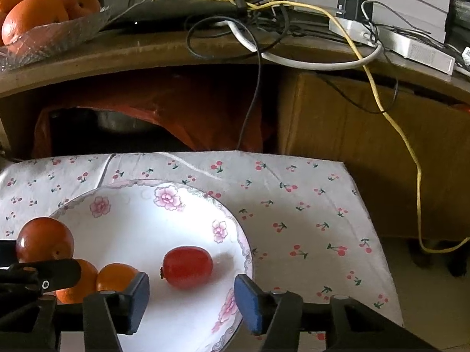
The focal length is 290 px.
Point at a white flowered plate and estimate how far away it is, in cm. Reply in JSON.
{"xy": [127, 221], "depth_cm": 25.1}
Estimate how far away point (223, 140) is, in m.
0.41
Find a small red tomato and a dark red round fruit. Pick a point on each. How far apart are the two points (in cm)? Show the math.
Small red tomato: pixel (187, 265), depth ≈ 18.8 cm
Dark red round fruit: pixel (44, 239), depth ≈ 16.3 cm
Difference in the image plane ≈ 9.2 cm
Depth difference = 18.8 - 16.3 = 2.5 cm
Straight-line distance = √(difference in the image plane² + depth difference²) = √(9.2² + 2.5²) = 9.5 cm
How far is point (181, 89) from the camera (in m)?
0.38
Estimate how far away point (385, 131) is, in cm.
28.2
